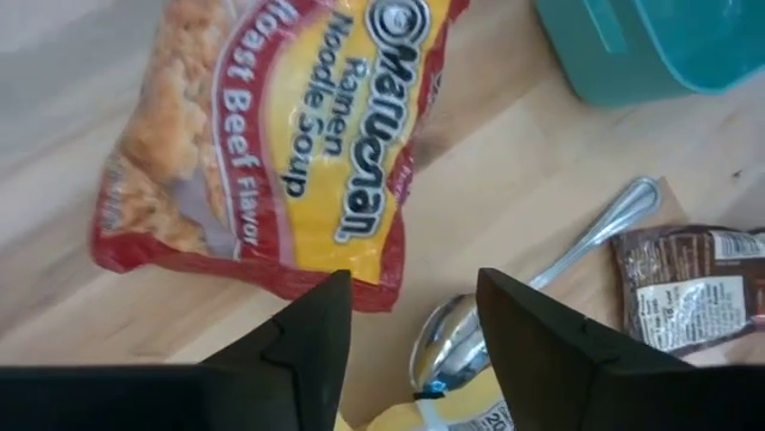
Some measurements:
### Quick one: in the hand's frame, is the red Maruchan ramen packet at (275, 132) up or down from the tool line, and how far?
1.5 inches up

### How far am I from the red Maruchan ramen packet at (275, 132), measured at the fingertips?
2.6 inches

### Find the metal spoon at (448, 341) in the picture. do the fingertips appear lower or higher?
higher

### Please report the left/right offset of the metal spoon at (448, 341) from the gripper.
0.7 inches to the right

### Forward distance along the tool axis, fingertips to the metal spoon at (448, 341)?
1.7 inches

